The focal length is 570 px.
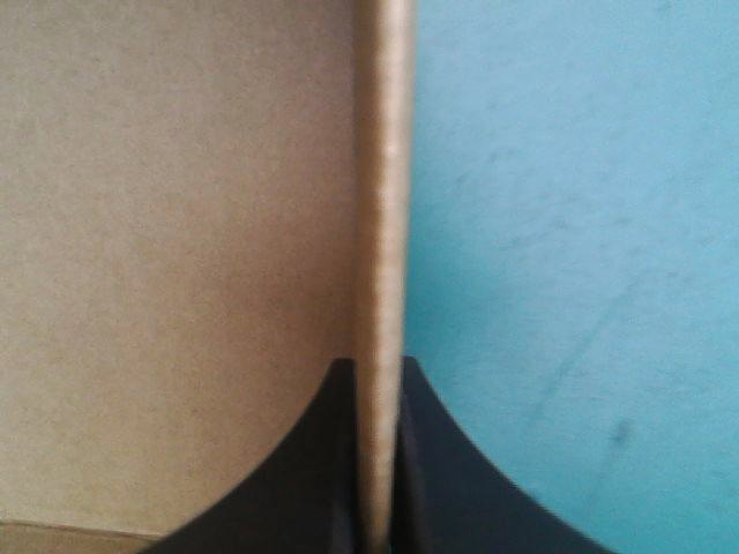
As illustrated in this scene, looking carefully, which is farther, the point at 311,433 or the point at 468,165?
the point at 468,165

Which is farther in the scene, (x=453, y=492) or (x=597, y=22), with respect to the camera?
(x=597, y=22)

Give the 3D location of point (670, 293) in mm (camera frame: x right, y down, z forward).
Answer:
(106, 15, 201)

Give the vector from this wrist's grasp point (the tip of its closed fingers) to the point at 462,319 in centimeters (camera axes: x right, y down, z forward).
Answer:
(3.3, -0.7, 8.4)

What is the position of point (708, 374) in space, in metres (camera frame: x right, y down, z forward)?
(0.120, 0.044, 0.204)

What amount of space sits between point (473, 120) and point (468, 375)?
9.1cm

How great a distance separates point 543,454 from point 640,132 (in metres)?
0.119

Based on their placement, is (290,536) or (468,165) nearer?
(290,536)

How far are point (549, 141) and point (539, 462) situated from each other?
11.6 cm

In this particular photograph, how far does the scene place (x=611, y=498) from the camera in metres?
0.211

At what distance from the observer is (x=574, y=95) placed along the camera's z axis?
7.66 inches

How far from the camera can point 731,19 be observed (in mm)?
189

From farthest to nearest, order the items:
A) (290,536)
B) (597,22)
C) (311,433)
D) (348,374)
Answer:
1. (597,22)
2. (348,374)
3. (311,433)
4. (290,536)

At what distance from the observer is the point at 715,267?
0.654 ft

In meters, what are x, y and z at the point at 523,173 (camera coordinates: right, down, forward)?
(0.054, -0.027, 0.199)

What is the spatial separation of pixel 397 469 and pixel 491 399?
131mm

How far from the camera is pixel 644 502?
210 mm

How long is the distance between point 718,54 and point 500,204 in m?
0.086

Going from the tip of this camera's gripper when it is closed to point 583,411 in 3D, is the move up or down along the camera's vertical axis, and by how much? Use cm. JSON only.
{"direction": "down", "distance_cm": 2.6}

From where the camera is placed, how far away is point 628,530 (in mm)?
212

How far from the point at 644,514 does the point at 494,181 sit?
0.440 feet

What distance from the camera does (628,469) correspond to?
0.209m

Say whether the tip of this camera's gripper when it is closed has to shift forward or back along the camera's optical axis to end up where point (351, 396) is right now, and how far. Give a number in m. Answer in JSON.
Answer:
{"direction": "back", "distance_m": 0.022}

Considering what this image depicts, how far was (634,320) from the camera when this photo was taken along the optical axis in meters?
0.203

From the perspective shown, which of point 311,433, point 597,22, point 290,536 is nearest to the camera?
point 290,536

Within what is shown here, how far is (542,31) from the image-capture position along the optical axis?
0.632 ft

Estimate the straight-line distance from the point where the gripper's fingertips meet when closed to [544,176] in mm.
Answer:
113
